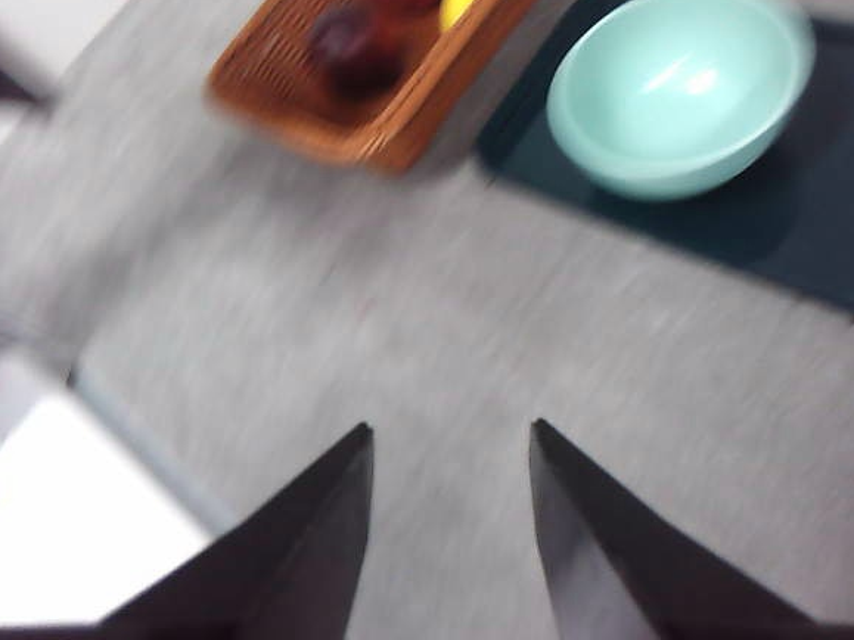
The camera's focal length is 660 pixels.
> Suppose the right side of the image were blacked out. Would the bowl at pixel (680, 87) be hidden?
yes
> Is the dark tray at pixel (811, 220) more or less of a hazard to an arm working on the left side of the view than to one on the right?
less
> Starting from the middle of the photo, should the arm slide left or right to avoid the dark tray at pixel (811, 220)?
left
